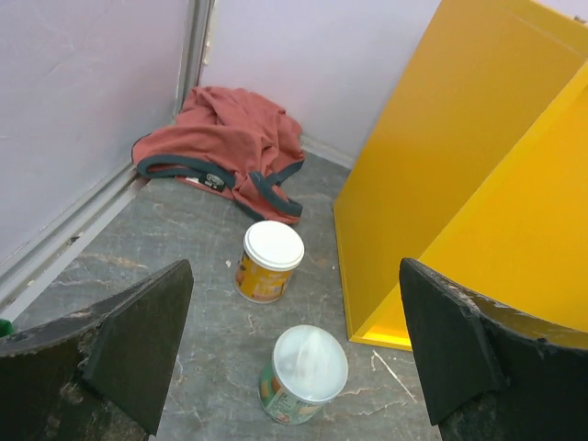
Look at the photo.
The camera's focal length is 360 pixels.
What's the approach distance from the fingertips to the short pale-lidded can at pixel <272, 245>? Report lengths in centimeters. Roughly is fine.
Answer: The short pale-lidded can at pixel <272, 245>: 14 centimeters.
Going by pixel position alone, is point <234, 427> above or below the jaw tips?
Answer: In the picture, point <234, 427> is below the jaw tips.
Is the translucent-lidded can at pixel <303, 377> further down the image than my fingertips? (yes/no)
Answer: Yes.
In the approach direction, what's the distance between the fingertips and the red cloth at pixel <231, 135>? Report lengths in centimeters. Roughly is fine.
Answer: Roughly 34 centimeters.
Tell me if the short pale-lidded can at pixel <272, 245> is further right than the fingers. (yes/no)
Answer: No
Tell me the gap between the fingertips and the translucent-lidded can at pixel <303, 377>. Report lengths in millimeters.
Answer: I estimate 182 millimeters.
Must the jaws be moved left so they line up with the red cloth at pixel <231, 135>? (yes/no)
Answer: Yes
